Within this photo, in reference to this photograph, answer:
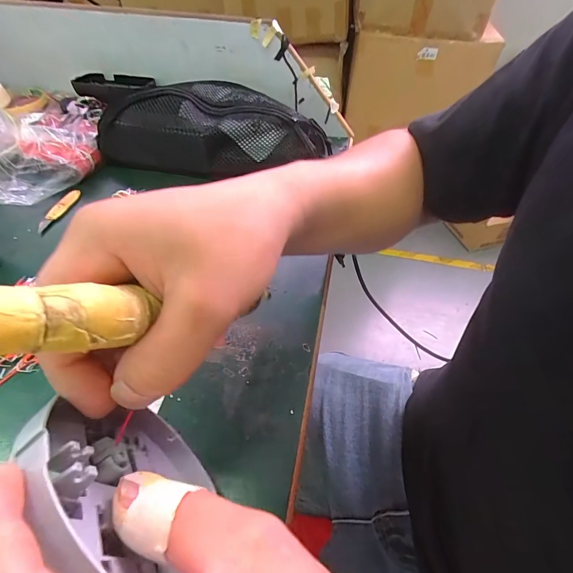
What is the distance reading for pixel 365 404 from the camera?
39.8 cm

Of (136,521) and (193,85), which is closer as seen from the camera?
(136,521)

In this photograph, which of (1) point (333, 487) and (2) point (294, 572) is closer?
(2) point (294, 572)

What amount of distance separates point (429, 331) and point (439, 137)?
3.513 feet

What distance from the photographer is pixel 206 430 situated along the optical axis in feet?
0.744

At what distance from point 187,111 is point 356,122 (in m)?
0.935

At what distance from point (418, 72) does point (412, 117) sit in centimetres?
14.7

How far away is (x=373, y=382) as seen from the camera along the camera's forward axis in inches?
16.38

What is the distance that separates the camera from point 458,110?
25.9cm

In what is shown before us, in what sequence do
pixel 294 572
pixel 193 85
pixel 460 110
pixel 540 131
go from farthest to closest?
1. pixel 193 85
2. pixel 460 110
3. pixel 540 131
4. pixel 294 572

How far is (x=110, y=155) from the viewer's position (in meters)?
0.425

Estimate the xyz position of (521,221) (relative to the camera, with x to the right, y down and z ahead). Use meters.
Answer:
(0.164, -0.046, 0.233)

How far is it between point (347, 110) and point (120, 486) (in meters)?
1.256

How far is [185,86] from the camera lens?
39.9 centimetres

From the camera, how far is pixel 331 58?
1.121 m

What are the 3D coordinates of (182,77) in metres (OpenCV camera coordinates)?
(-0.148, -0.300, 0.476)

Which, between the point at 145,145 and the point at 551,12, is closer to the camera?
the point at 145,145

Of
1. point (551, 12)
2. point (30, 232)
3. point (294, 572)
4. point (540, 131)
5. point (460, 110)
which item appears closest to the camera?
point (294, 572)

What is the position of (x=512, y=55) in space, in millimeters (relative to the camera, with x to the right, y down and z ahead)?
(760, -779, 1121)

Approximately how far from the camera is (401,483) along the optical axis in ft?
1.014

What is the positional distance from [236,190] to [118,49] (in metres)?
0.441

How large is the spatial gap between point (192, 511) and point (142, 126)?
0.416 metres

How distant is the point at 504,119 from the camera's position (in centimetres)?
23.0
